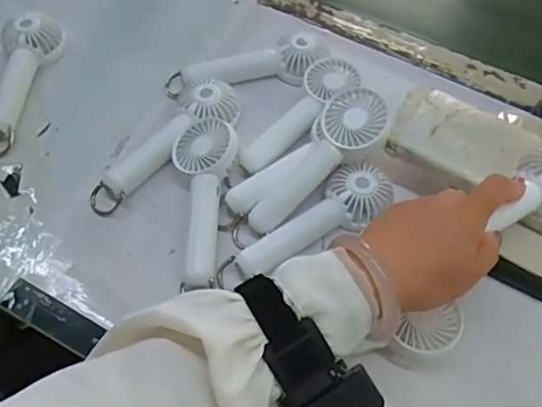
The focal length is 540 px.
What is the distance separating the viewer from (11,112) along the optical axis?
523mm

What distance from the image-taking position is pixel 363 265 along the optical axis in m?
0.324

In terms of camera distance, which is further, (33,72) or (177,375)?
(33,72)

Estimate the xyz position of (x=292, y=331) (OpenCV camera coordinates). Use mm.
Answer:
(13, 73, 309)

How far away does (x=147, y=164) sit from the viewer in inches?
19.22

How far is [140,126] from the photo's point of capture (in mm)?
525

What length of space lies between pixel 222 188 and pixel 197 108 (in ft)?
0.265

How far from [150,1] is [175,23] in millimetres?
43

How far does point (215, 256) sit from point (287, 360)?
14.8 cm

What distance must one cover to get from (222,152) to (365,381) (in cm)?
22.2

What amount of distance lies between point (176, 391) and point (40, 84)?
1.249 feet

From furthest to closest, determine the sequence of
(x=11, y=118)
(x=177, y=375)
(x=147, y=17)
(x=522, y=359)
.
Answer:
(x=147, y=17), (x=11, y=118), (x=522, y=359), (x=177, y=375)

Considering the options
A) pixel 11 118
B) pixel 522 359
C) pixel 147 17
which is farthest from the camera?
pixel 147 17

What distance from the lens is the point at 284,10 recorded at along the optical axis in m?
0.614

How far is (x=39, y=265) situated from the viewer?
1.475 feet

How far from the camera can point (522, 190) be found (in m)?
0.382

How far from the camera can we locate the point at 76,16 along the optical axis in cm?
58.1

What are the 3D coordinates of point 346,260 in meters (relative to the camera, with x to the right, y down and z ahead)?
(0.045, 0.034, 0.325)

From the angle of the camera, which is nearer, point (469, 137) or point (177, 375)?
point (177, 375)

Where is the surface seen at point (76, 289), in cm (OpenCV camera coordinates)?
(-15.4, 6.8, 43.8)

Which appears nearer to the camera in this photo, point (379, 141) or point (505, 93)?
point (379, 141)

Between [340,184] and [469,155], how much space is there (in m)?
0.107

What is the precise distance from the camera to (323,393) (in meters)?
0.331
